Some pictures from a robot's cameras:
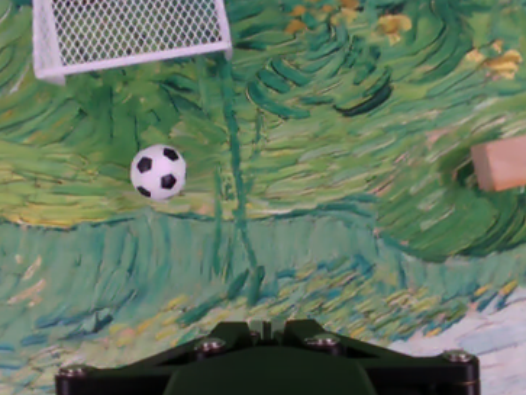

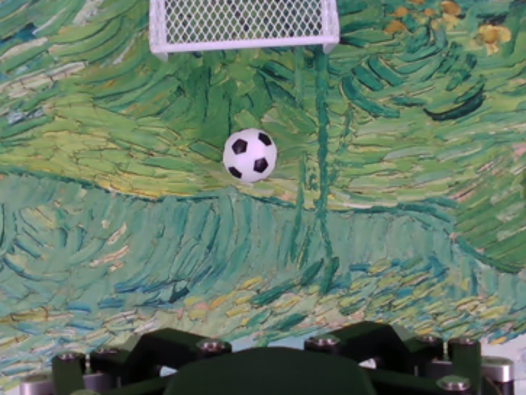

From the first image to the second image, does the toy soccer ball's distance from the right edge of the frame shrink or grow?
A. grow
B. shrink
B.
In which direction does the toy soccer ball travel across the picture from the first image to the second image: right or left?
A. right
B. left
A.
